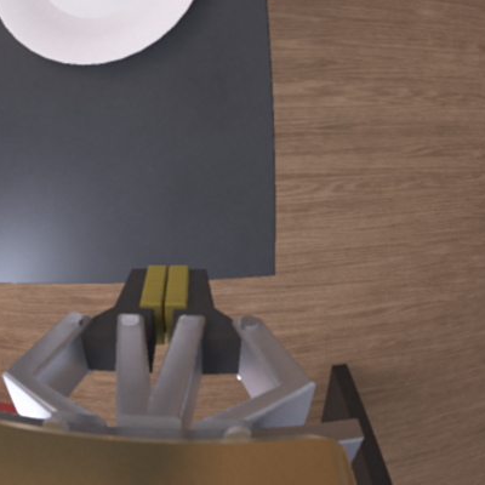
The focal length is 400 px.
Q: Tell me the distance from the viewpoint to the spot at (39, 22). Measure in m.
A: Approximately 0.364 meters
Q: Please state the horizontal and vertical adjustment that aligns the gripper's axis with the spot at (39, 22). Measure in m.
A: Left 0.154 meters, up 0.113 meters
